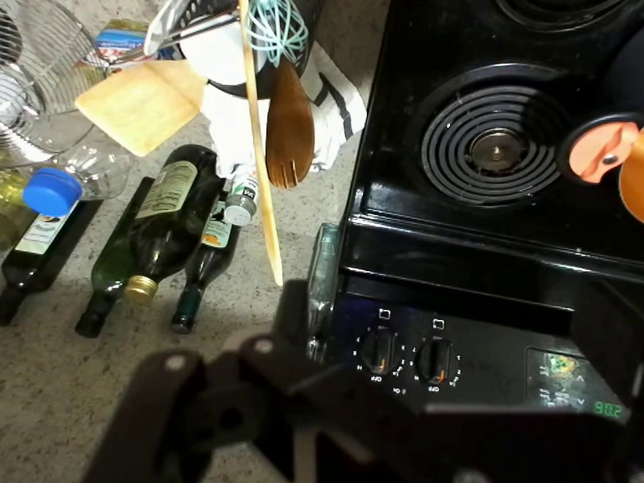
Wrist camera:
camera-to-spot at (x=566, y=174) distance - 17.8 inches
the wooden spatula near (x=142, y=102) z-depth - 15.2 inches
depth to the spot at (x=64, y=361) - 27.4 inches
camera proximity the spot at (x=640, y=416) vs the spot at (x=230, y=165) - The spot at (x=640, y=416)
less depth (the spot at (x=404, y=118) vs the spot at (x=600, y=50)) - The spot at (x=600, y=50)
